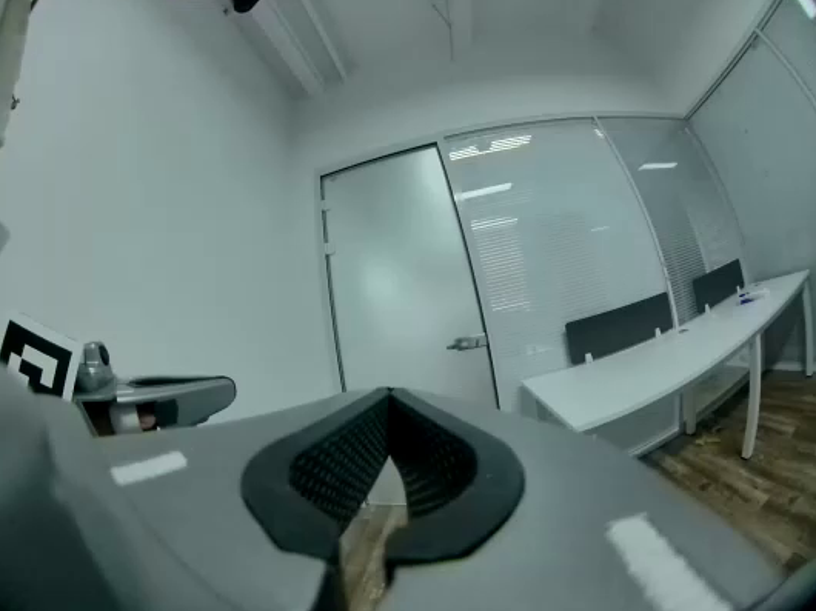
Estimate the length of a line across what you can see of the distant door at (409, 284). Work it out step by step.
Real span ≈ 85.1 cm
Endpoints: (329, 300), (471, 272)
Span in pixels = √((471 − 329)² + (300 − 272)²) = 145 px
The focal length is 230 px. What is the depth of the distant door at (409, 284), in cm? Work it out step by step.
Depth = focal length × real span / span in pixels = 230 × 85.1 / 145 = 135.0 cm
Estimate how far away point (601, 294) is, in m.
1.019
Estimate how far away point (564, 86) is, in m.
1.275
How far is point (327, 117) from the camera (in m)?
1.720
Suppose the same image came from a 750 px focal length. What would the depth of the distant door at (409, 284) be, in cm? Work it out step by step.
Depth = focal length × real span / span in pixels = 750 × 85.1 / 145 = 440.2 cm
